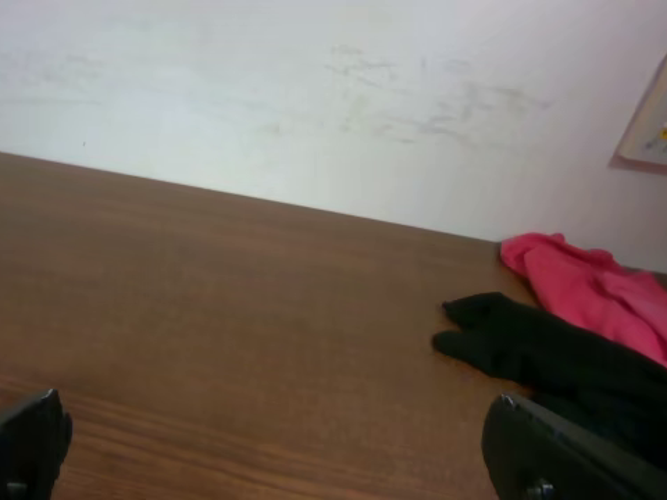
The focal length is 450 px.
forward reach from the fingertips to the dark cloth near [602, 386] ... 18.8 cm
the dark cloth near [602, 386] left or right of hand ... Right
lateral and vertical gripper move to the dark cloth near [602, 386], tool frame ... Right: 24.0 cm and down: 15.8 cm
